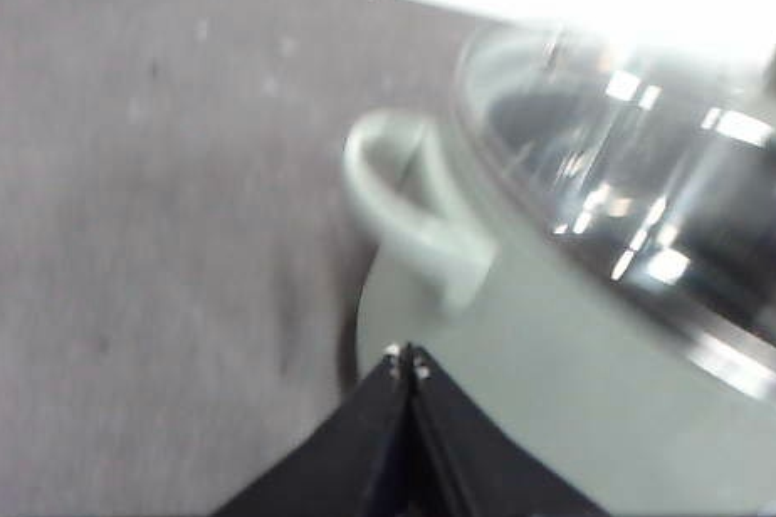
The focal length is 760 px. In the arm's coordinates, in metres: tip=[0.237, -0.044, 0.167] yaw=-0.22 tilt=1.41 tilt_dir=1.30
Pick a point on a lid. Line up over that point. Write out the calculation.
Lid: pixel (697, 202)
Going straight down, the gripper lands: below the picture
Offset right in the picture ≈ 0.158 m
Offset up in the picture ≈ 0.217 m
Picture right, in the arm's axes = (cos(yaw), sin(yaw)) = (cos(-0.22), sin(-0.22)) = (0.976, -0.218)
Picture up, in the arm's axes = (-sin(yaw), cos(yaw)) = (0.218, 0.976)
Move = offset right × picture right + offset up × picture up = 0.158 × (0.976, -0.218) + 0.217 × (0.218, 0.976) = (0.202, 0.177) m
Target = tip + move = (0.237, -0.044) + (0.202, 0.177) = (0.439, 0.133) m
Distance to move = √(0.202² + 0.177²) = 0.269 m
Lined up to begin with (within 0.02 m)? 0.269 ≥ 0.02, so no
